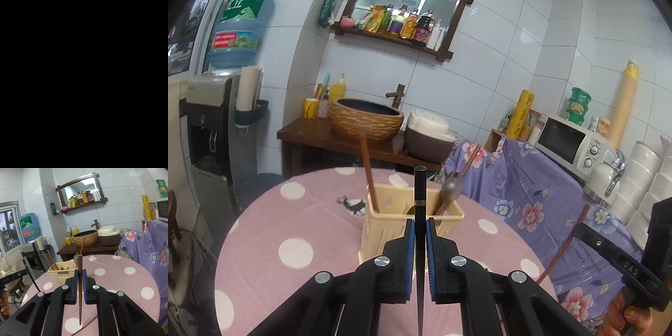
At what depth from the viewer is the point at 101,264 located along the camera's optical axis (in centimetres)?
55.3

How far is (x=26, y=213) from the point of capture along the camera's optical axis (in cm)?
98.9

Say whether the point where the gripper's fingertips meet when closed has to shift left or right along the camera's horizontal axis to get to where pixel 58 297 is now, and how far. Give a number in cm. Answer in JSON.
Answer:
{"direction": "left", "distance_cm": 1.8}

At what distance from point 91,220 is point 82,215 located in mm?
165

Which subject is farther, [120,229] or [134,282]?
[120,229]

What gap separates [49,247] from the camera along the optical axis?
1.010 m

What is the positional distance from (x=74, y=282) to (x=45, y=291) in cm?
42.6

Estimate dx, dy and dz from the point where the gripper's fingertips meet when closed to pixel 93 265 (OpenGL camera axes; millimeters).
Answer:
(76, -59, -434)

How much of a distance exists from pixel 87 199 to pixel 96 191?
0.201 metres

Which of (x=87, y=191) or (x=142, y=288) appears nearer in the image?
(x=142, y=288)

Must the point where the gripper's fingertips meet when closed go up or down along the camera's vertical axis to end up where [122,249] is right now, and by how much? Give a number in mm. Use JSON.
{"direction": "up", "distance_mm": 65}

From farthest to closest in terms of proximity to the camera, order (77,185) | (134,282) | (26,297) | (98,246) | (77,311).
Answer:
(77,185) → (98,246) → (26,297) → (134,282) → (77,311)

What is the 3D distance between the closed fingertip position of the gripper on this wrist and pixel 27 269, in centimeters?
18.7

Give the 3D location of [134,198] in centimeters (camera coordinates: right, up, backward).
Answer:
(78.1, 80.5, -82.0)

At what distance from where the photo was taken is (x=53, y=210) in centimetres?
97.7

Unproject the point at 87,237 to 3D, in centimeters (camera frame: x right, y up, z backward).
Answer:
(3.8, 16.6, -88.5)

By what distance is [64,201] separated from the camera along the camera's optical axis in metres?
1.138

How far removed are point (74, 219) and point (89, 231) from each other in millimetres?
343

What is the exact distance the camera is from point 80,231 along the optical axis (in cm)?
131.0

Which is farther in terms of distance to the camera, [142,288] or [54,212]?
[54,212]

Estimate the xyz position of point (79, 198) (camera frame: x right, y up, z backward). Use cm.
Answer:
(-6.3, 80.5, -100.2)

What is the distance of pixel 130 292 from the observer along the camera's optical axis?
27.7 centimetres

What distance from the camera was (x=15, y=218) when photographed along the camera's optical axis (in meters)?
0.826

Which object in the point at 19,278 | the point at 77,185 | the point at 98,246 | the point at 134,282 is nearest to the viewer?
the point at 134,282

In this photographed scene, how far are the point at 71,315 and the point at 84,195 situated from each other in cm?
130.7

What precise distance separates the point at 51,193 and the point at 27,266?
1261 millimetres

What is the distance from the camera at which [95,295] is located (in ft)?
0.242
